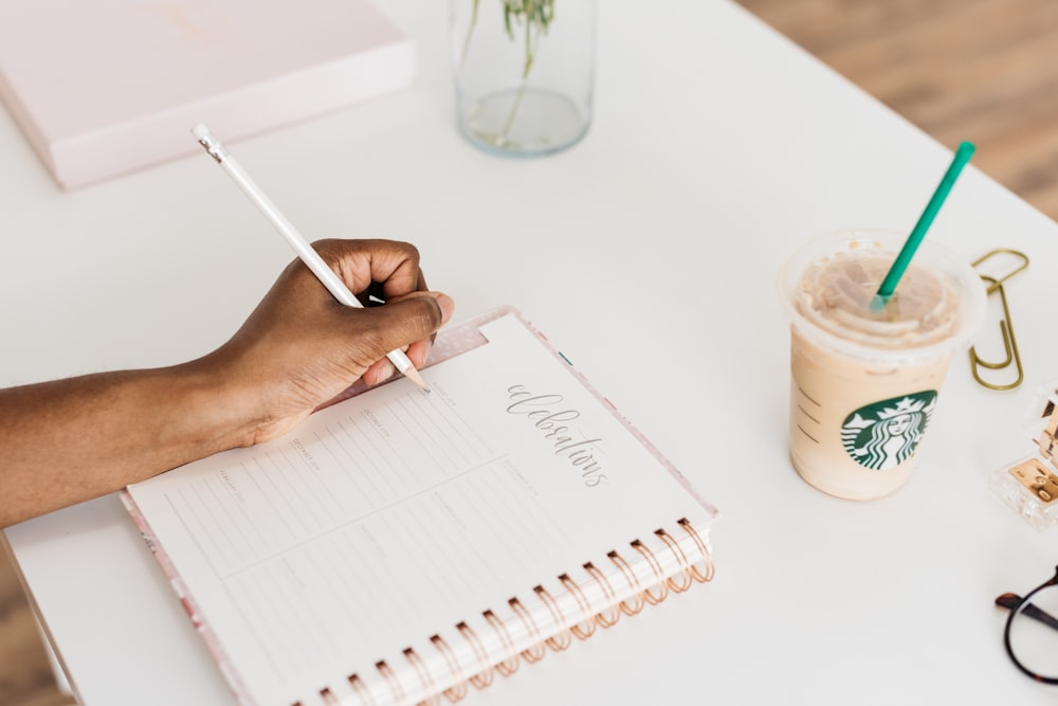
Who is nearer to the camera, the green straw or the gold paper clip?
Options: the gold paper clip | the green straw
the green straw
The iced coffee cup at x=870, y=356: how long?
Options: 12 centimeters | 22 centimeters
12 centimeters
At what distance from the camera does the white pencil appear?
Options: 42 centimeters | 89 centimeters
89 centimeters
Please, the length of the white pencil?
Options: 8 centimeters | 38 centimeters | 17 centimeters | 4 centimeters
17 centimeters
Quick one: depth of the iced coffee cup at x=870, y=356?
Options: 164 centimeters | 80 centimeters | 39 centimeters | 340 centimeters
80 centimeters
